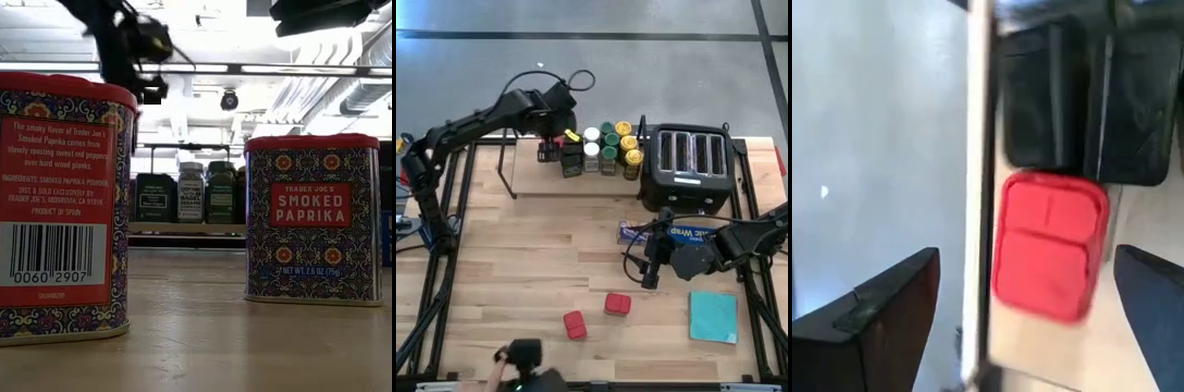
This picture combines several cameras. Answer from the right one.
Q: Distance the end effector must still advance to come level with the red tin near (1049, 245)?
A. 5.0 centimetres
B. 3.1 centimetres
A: B
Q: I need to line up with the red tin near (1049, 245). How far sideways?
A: right 1.1 centimetres
